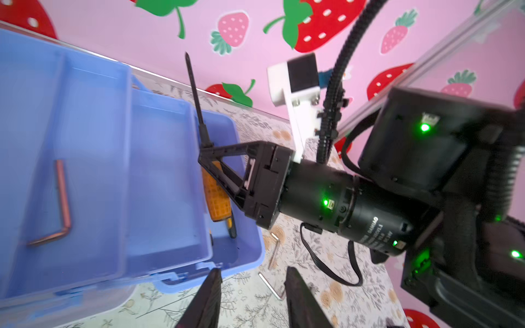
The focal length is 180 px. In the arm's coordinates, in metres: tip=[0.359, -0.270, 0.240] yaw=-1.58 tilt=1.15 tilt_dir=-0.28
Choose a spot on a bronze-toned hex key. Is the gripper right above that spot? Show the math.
Bronze-toned hex key: at (55, 236)
Spot straight below the gripper: (170, 298)
Offset right in the image ≈ -0.115 m
Offset up in the image ≈ 0.034 m
Image right, in the arm's axes = (cos(yaw), sin(yaw)) = (cos(-1.58), sin(-1.58)) = (-0.009, -1.000)
Image up, in the arm's axes = (-sin(yaw), cos(yaw)) = (1.000, -0.009)
Move = offset right × image right + offset up × image up = -0.115 × (-0.009, -1.000) + 0.034 × (1.000, -0.009) = (0.035, 0.115) m
Target = tip + move = (0.359, -0.270) + (0.035, 0.115) = (0.394, -0.155) m
Distance to move = √(0.035² + 0.115²) = 0.120 m
Lined up (within 0.02 m)? 0.120 ≥ 0.02, so no
